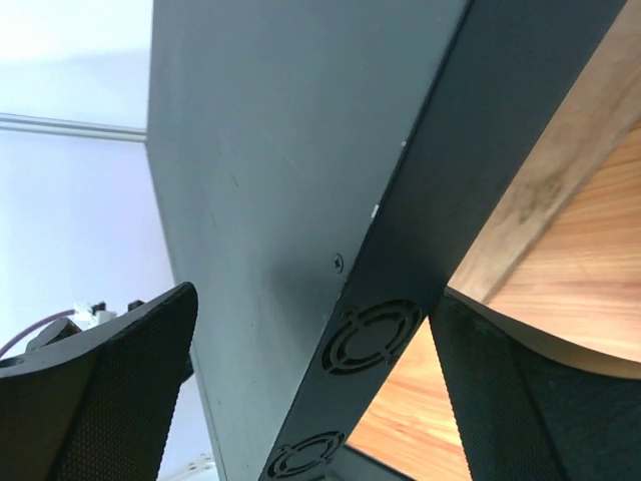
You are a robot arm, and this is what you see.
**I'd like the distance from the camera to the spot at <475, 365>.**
Somewhere near 10.5 cm.

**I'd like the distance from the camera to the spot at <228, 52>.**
Somewhere near 18.1 cm.

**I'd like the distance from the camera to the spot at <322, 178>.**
Somewhere near 11.0 cm.

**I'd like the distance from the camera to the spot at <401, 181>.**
Somewhere near 8.6 cm.

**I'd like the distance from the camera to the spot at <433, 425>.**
Somewhere near 49.5 cm.

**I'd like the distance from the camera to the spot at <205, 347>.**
Somewhere near 23.9 cm.

